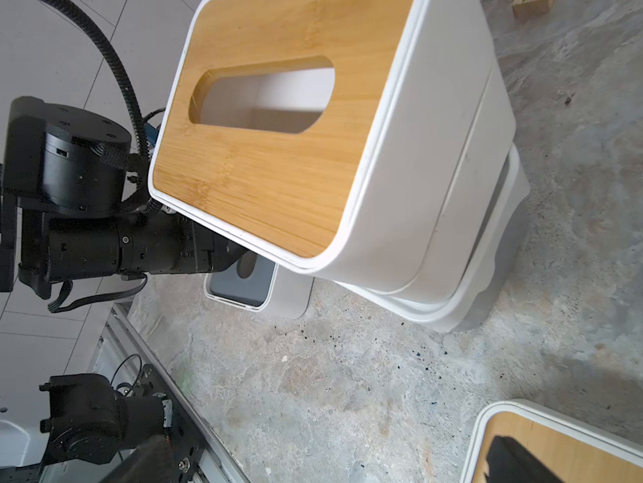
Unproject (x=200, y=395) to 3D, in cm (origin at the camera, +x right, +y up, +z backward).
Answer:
(-16.9, -20.1, -45.2)

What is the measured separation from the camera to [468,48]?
13.2 cm

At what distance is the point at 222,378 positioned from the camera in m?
0.434

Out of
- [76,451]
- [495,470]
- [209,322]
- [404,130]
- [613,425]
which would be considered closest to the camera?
[495,470]

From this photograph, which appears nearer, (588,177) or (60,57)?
(588,177)

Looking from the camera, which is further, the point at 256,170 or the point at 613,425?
the point at 613,425

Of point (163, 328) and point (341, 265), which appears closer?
point (341, 265)

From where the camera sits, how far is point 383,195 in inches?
4.55

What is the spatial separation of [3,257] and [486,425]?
0.341 meters

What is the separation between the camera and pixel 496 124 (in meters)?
0.170

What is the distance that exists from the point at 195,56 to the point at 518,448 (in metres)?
0.245

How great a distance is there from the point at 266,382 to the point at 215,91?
29.9 centimetres

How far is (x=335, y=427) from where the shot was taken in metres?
0.313

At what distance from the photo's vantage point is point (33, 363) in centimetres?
63.6

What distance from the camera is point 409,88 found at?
4.37 inches

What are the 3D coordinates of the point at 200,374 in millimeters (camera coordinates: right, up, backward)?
(-173, -178, -466)

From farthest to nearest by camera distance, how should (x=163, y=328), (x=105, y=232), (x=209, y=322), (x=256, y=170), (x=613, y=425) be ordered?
(x=163, y=328) → (x=209, y=322) → (x=105, y=232) → (x=613, y=425) → (x=256, y=170)

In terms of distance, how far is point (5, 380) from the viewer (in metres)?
0.614

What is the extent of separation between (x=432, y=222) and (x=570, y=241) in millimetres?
165

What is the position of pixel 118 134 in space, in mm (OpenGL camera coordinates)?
(-144, 70, -242)

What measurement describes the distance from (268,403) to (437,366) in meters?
0.204

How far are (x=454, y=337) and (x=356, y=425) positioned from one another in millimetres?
121

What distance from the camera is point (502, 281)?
24.9 centimetres
